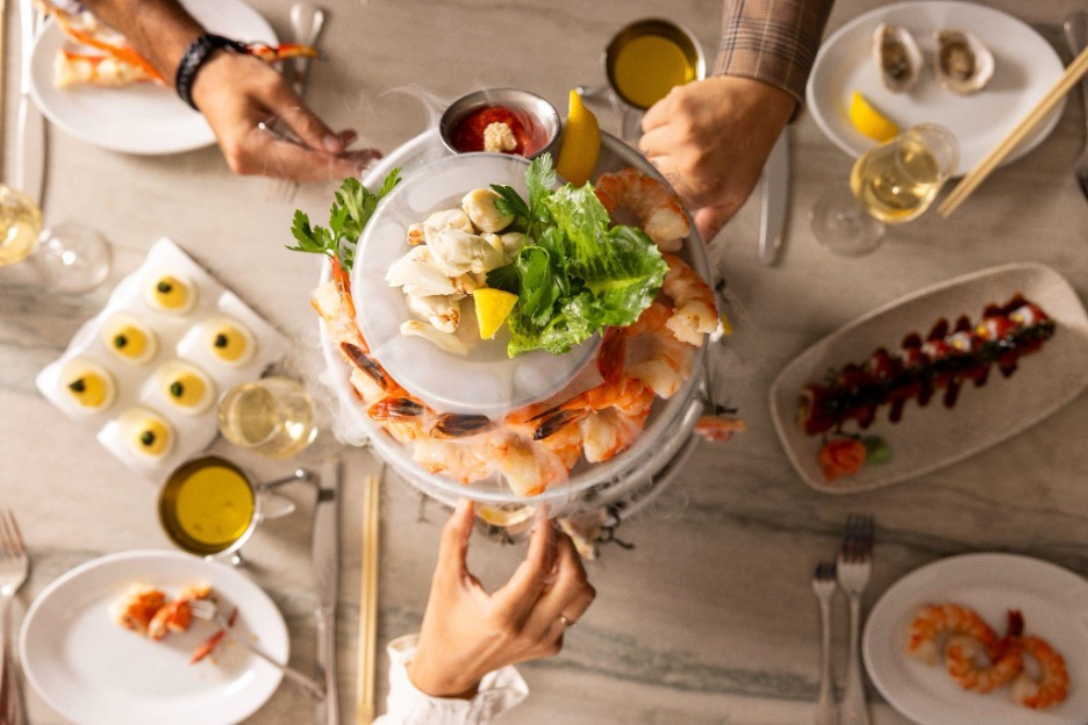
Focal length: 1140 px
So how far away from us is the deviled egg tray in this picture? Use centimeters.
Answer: 110.1
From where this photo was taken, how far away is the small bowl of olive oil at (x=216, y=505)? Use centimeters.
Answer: 108.4
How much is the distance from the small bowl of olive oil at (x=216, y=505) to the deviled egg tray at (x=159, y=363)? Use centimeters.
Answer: 15.0
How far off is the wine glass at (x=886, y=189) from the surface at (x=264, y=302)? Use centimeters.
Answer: 61.4
